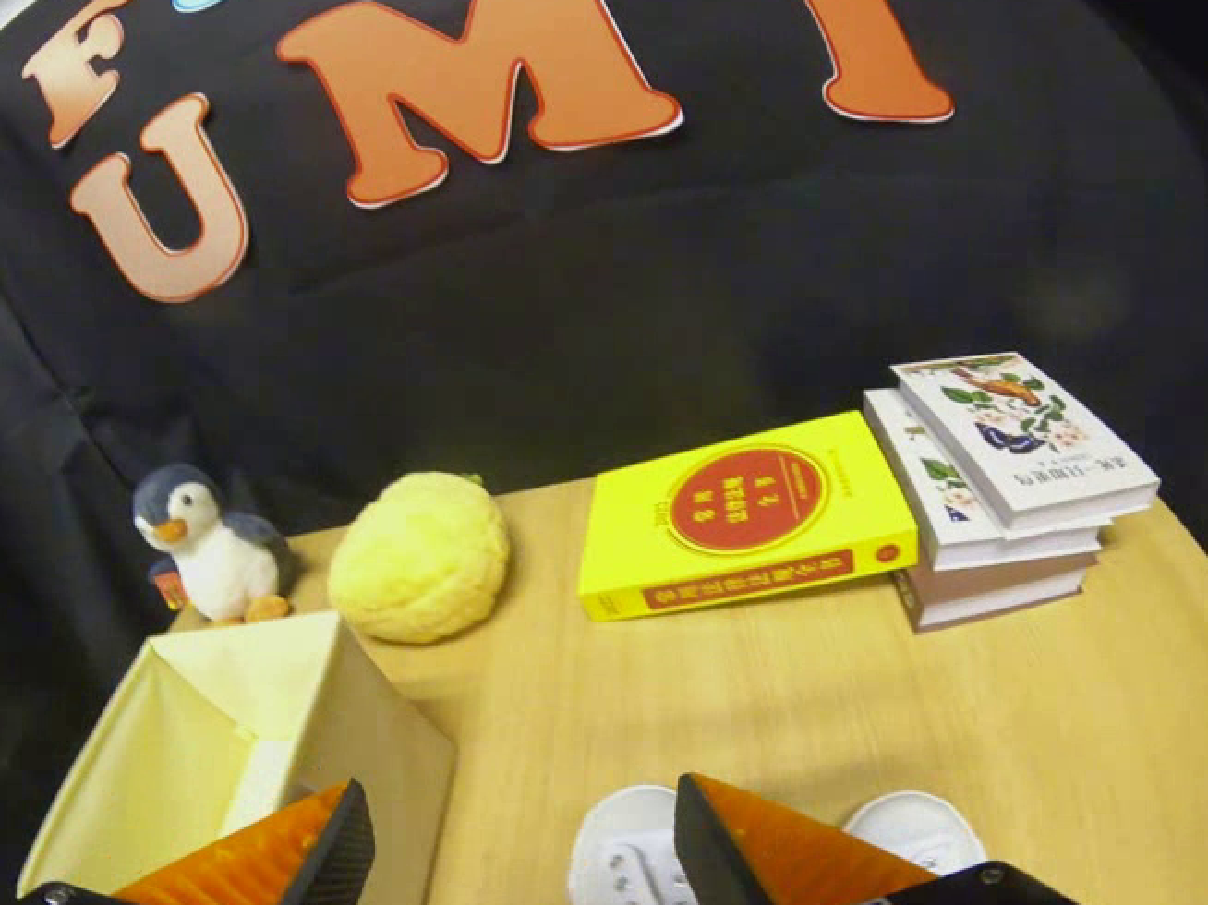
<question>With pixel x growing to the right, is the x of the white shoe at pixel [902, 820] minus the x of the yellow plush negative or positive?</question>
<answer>Positive</answer>
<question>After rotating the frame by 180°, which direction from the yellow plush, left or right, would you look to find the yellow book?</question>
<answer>Left</answer>
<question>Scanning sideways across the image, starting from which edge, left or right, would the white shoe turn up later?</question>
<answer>Left</answer>
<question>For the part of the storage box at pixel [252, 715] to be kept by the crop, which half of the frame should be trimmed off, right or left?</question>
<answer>Right</answer>
